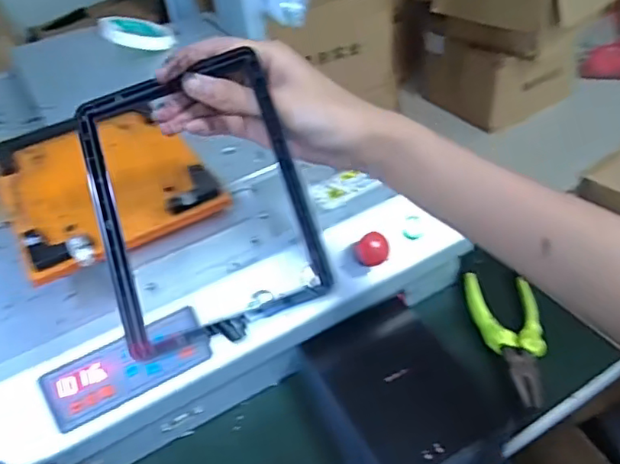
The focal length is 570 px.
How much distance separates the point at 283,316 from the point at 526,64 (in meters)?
1.800

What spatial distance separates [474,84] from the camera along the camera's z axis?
215.1 cm

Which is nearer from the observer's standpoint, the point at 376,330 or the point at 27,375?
the point at 27,375

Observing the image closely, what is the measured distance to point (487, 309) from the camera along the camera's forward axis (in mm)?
527

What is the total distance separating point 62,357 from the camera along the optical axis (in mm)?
411

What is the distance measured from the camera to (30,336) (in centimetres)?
42.6

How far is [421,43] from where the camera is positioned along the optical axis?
2.242 m

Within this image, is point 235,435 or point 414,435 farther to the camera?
point 235,435

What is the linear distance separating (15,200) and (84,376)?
0.164 meters

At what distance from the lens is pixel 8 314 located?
1.460ft

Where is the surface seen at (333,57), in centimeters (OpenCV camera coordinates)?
(7.1, -53.2, 174.6)

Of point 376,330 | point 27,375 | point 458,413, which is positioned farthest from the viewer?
point 376,330

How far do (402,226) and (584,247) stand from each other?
0.596 feet

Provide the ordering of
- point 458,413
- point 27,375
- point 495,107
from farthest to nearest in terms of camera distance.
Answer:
point 495,107, point 458,413, point 27,375

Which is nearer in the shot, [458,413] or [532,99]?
[458,413]

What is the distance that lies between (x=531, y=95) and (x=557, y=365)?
5.739 feet

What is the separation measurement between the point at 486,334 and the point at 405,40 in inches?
79.01

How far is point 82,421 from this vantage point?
39.8 cm

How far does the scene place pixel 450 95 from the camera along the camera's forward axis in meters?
2.262

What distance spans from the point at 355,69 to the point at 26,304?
1.485 m

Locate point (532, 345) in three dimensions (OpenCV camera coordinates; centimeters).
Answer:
(19.3, 9.8, 49.7)

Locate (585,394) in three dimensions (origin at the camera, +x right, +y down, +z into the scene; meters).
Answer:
(0.227, 0.134, 0.472)

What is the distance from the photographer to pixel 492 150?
204.6cm
